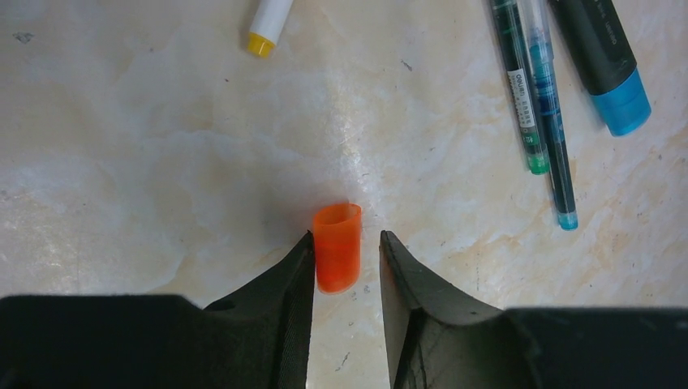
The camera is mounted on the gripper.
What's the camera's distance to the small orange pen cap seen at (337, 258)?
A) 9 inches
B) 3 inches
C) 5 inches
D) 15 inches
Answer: C
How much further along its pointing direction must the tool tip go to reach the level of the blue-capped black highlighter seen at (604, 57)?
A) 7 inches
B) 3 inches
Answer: B
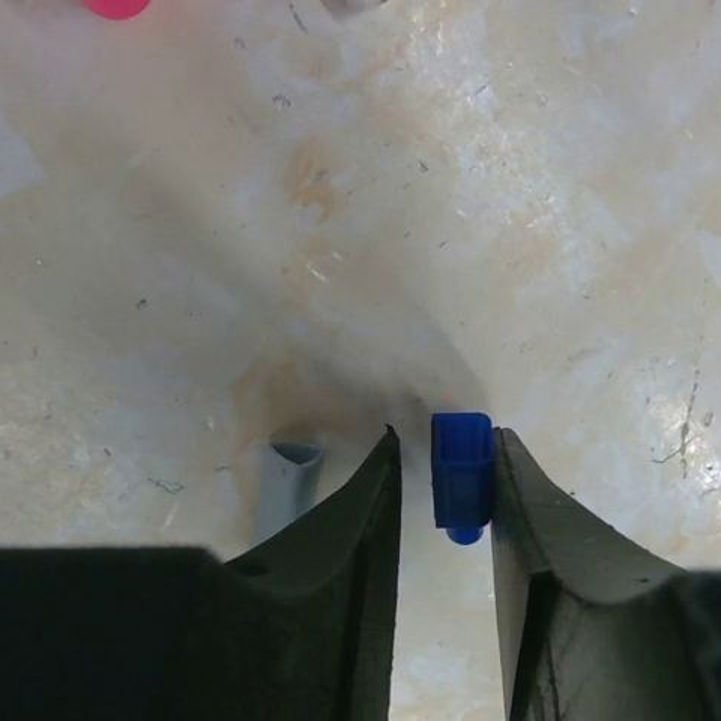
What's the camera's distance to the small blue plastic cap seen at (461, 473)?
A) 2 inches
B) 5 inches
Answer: B
